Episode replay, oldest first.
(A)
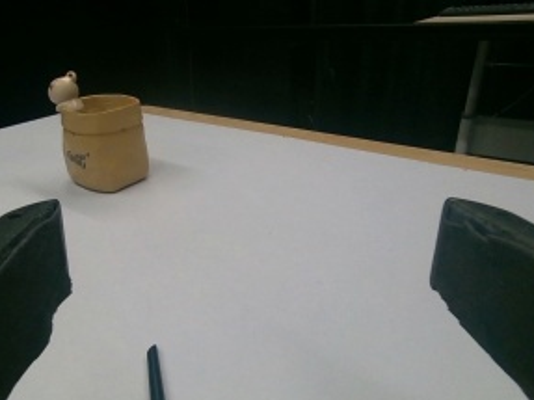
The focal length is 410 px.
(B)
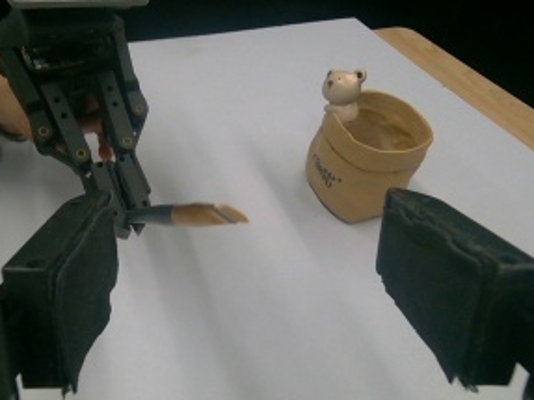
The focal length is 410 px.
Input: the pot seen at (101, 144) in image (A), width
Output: 77 mm
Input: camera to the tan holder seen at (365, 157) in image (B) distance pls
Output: I'd estimate 275 mm.
